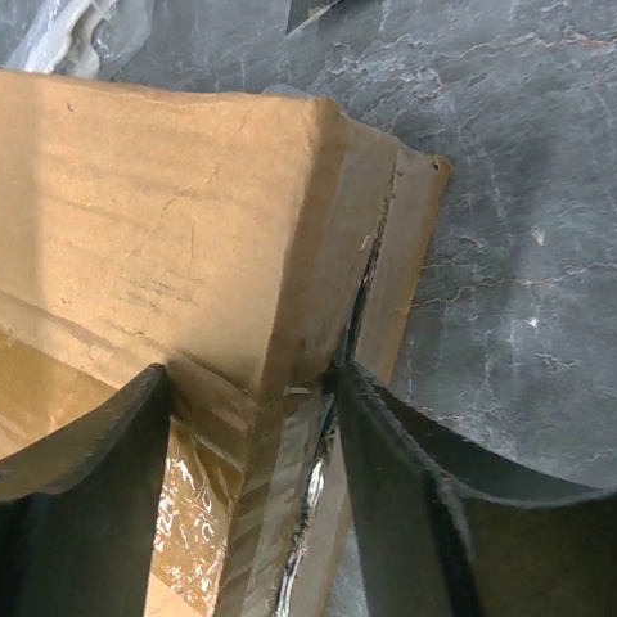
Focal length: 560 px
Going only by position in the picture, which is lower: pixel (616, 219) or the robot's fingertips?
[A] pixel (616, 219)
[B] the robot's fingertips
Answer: B
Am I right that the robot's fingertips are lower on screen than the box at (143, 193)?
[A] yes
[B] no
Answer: A
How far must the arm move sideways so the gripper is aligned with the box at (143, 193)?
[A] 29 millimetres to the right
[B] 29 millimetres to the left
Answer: B
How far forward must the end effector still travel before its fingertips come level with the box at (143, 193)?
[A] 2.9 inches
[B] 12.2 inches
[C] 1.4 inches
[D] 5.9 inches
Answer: C
